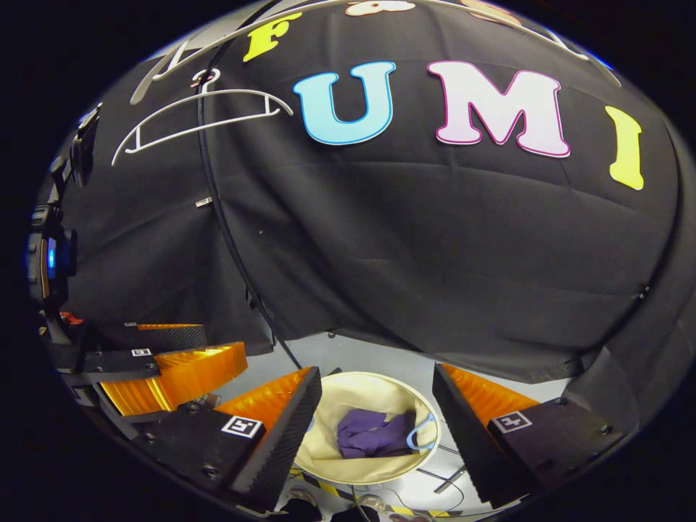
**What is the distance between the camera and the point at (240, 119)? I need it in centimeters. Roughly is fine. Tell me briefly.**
About 38 centimetres.

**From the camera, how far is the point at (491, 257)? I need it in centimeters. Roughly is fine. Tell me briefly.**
That's 58 centimetres.

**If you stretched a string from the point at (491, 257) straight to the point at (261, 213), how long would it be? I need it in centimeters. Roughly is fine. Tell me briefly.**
Around 82 centimetres, point to point.

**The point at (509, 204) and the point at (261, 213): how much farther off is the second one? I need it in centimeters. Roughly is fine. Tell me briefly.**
37 centimetres.

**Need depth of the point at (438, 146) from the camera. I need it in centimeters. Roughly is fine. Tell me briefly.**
Estimated at 50 centimetres.

